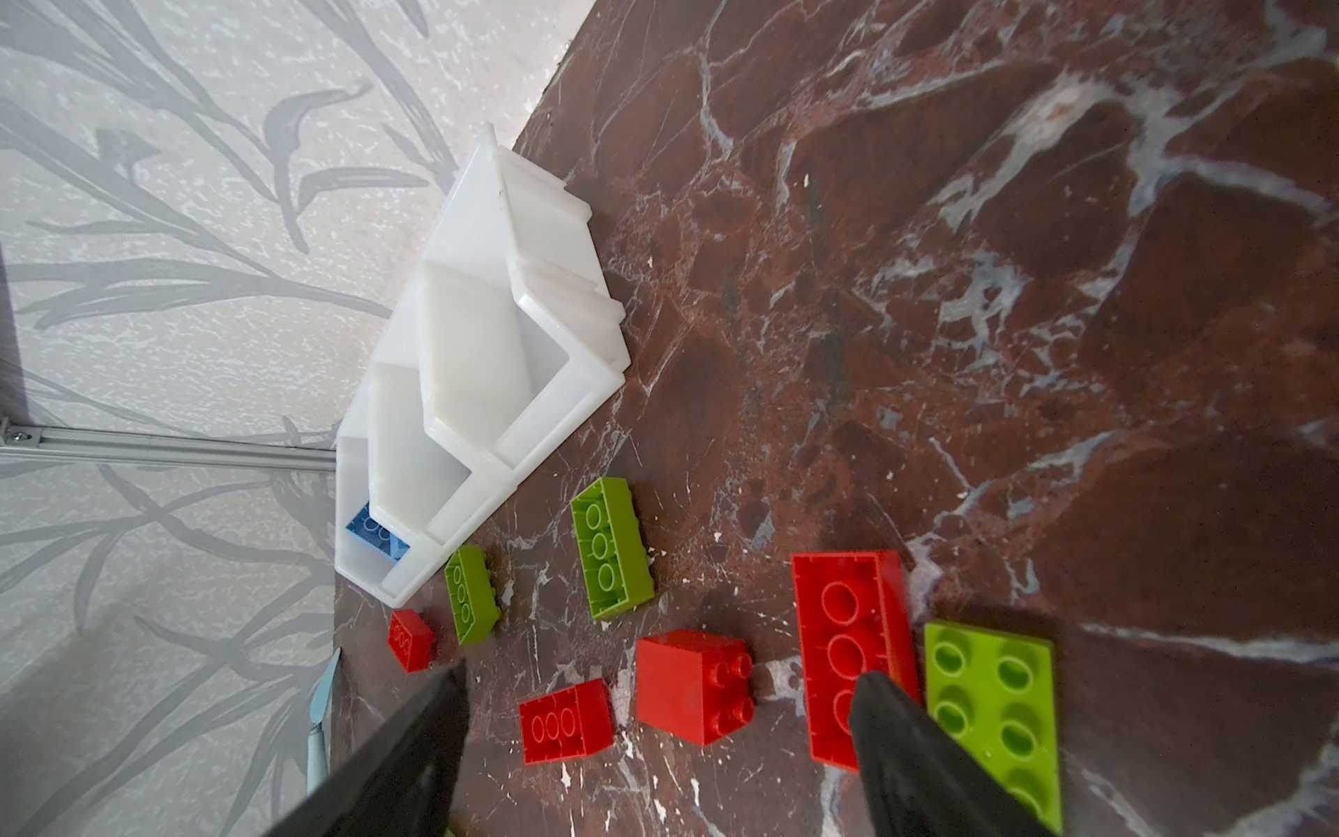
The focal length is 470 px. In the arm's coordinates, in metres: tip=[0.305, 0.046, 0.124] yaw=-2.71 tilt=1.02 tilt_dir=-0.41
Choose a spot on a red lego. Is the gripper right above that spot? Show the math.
Red lego: at (694, 667)
Going straight down, the gripper lands at: (855, 626)
Gap right in the image ≈ -0.062 m
Gap up in the image ≈ -0.020 m
Image right, in the arm's axes = (cos(yaw), sin(yaw)) = (cos(-2.71), sin(-2.71)) = (-0.908, -0.418)
Image up, in the arm's axes = (-sin(yaw), cos(yaw)) = (0.418, -0.908)
Move = gap right × image right + gap up × image up = -0.062 × (-0.908, -0.418) + (-0.020) × (0.418, -0.908) = (0.048, 0.044) m
Target = tip + move = (0.305, 0.046) + (0.048, 0.044) = (0.353, 0.090) m
Length of the move = √(0.048² + 0.044²) = 0.065 m
Lined up (within 0.02 m)? 0.065 ≥ 0.02, so no
